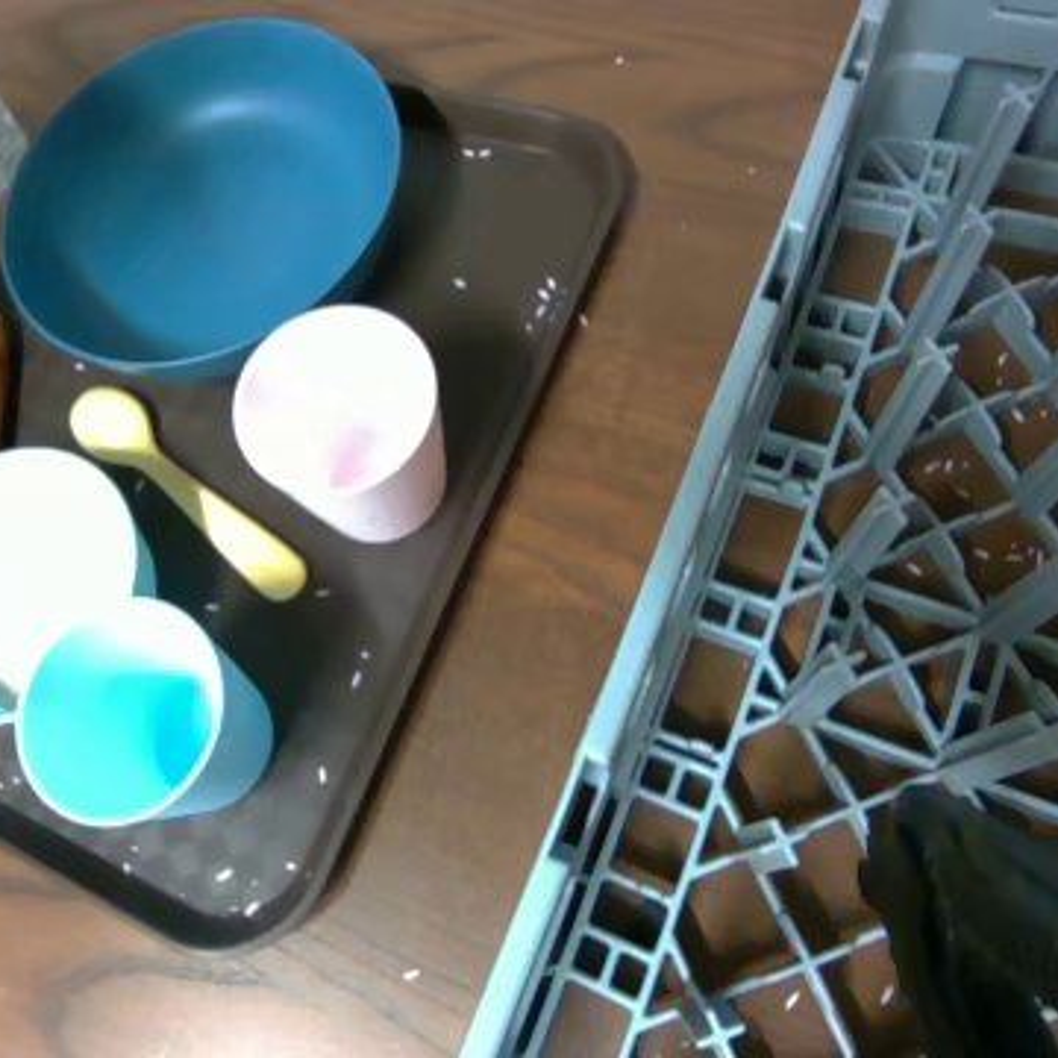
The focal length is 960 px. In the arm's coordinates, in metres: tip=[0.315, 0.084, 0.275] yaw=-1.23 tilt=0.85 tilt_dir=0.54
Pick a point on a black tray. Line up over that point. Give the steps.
Black tray: pixel (521, 174)
Going straight down, the gripper lands at: (544, 907)
Error right in the image ≈ 0.001 m
Error up in the image ≈ 0.336 m
Image right, in the arm's axes = (cos(yaw), sin(yaw)) = (cos(-1.23), sin(-1.23)) = (0.334, -0.942)
Image up, in the arm's axes = (-sin(yaw), cos(yaw)) = (0.942, 0.334)
Move = error right · image right + error up · image up = 0.001 · (0.334, -0.942) + 0.336 · (0.942, 0.334) = (0.317, 0.111) m
Target = tip + move = (0.315, 0.084) + (0.317, 0.111) = (0.632, 0.195) m
Distance to move = √(0.317² + 0.111²) = 0.336 m
Lined up already (within 0.02 m)? 0.336 ≥ 0.02, so no
